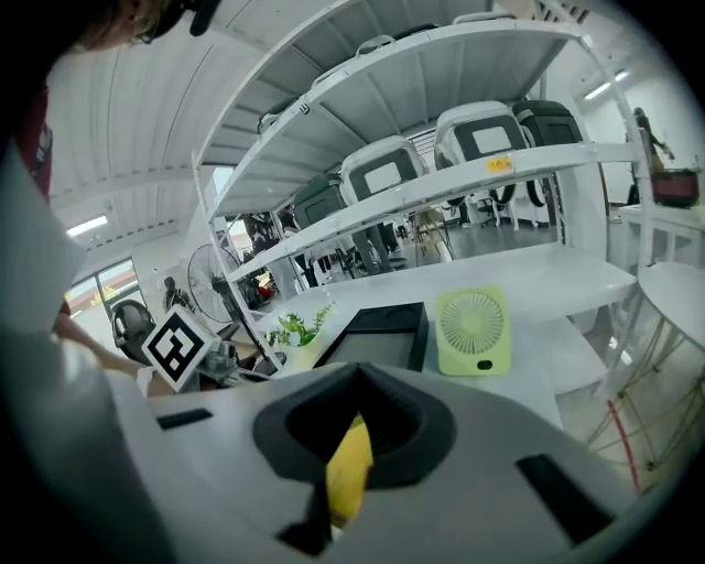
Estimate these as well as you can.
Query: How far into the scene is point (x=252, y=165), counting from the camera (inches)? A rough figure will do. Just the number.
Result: 22
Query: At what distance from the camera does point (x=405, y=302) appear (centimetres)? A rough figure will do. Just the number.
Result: 66
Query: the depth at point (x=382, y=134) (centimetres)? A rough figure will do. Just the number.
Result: 74
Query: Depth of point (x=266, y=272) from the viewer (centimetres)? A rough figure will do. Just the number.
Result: 441
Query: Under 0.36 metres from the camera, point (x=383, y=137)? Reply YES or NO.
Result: NO
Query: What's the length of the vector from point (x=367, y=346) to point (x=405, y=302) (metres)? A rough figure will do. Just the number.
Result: 0.35
